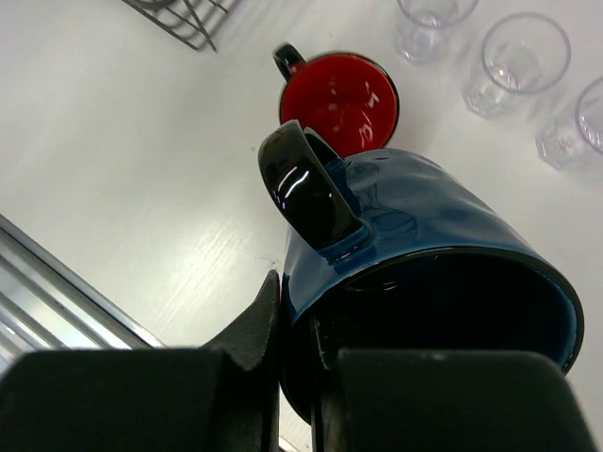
distance from camera to the spot at pixel (512, 105):
33.8cm
viewer distance to the spot at pixel (364, 126):
33.8cm
depth of the spot at pixel (208, 223):
35.9cm
camera-to-spot at pixel (545, 96) distance:
33.7cm
estimated depth of the blue mug at (424, 227):
9.5cm
the spot at pixel (394, 20) camera distance:
35.6cm
the spot at pixel (56, 35) depth value:
39.1cm
